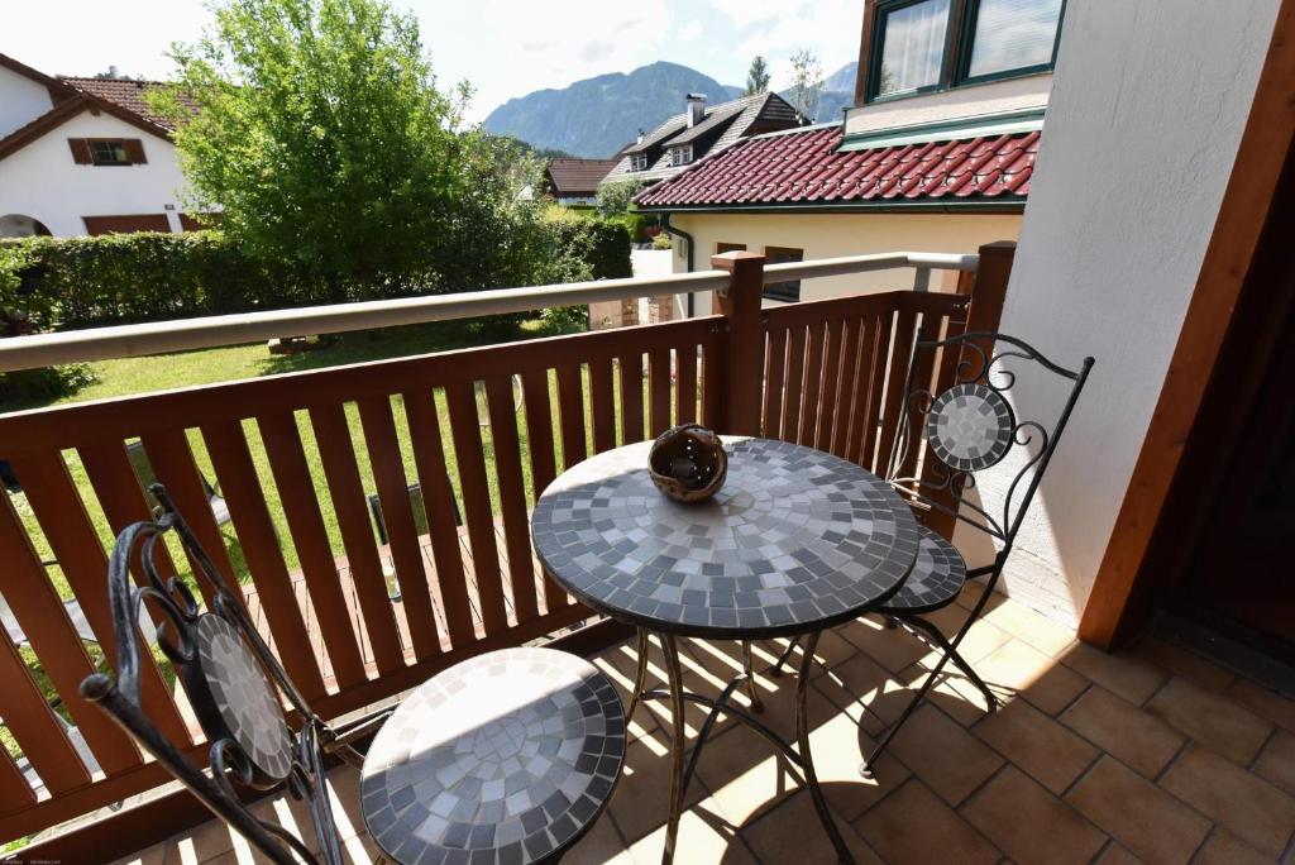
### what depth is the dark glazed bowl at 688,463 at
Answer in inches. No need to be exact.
43 inches

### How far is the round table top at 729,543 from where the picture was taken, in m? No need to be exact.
1.00 metres

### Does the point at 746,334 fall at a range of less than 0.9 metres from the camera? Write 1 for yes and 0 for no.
0

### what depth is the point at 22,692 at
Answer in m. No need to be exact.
1.06 metres

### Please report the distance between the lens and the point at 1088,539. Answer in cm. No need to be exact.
138 centimetres

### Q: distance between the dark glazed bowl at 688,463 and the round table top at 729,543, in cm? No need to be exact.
15 centimetres

